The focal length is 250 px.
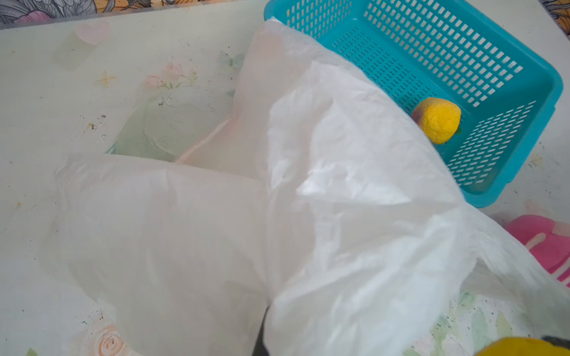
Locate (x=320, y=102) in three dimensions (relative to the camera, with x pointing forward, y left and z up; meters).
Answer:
(0.106, -0.015, 0.030)

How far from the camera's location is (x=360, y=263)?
0.230 ft

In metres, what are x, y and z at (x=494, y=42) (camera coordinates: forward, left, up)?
(0.378, -0.310, 0.187)

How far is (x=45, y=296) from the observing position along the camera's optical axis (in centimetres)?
29.1

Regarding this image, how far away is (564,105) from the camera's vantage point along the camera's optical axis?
1.594 feet

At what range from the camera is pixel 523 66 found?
0.37 meters

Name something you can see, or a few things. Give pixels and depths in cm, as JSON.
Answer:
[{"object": "doll", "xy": [562, 251], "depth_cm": 31.3}]

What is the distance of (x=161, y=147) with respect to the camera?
36.4 centimetres

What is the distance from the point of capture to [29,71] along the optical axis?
37.9 centimetres

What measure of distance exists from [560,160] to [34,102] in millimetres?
846

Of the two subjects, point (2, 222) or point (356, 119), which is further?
point (2, 222)

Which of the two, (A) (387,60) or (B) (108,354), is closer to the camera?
(B) (108,354)

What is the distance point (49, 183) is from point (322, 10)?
46.1 cm

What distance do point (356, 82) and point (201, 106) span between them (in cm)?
32.8

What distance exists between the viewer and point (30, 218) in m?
0.32

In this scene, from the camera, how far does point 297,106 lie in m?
0.11

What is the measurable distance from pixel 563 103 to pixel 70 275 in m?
0.84

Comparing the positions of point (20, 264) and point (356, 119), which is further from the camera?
point (20, 264)
